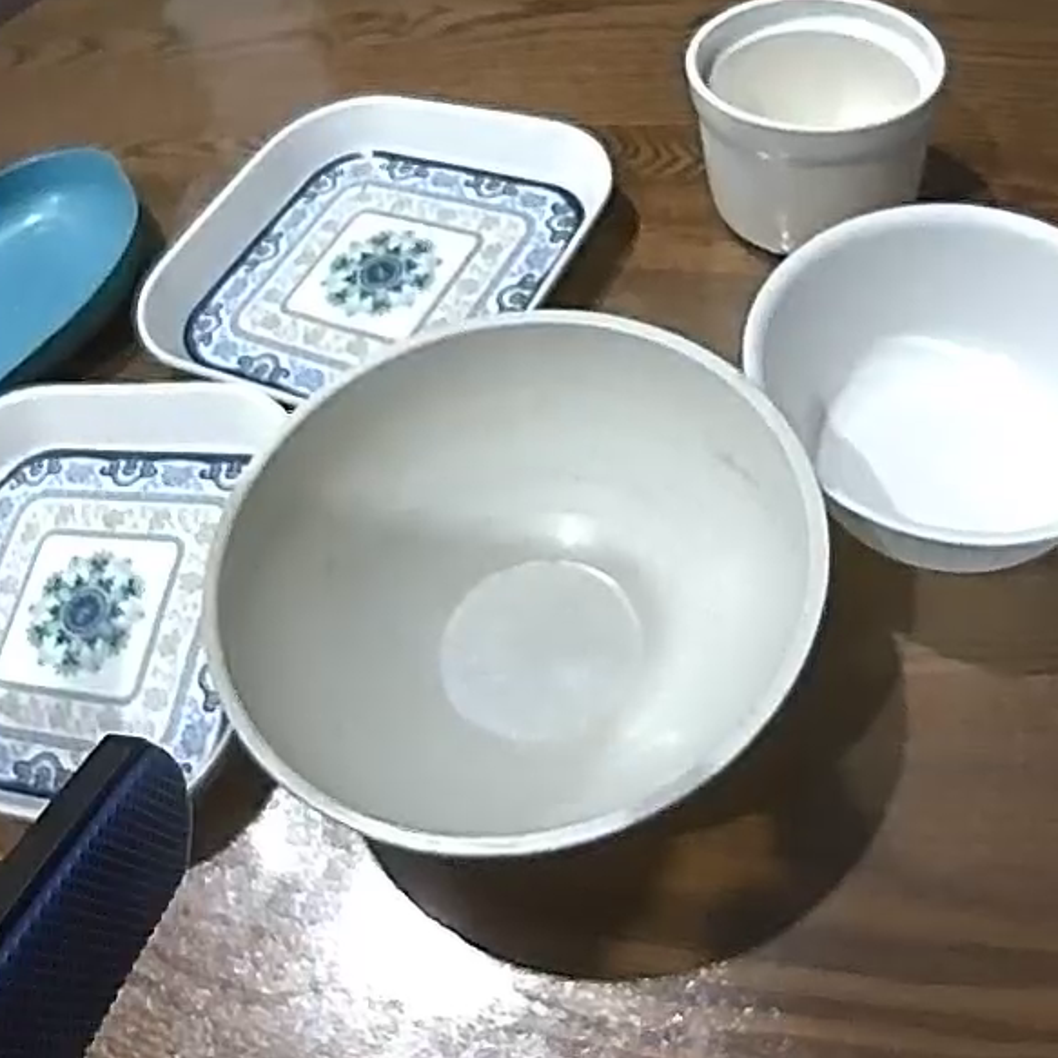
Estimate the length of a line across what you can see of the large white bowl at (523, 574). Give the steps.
Actual span ≈ 13.8 cm
Edges: (231, 716), (803, 456)
Span in the image = √((803 - 231)² + (716 - 456)²) = 628 px
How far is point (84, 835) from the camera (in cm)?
8.6
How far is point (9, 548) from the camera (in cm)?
31.1
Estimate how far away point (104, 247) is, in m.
0.394
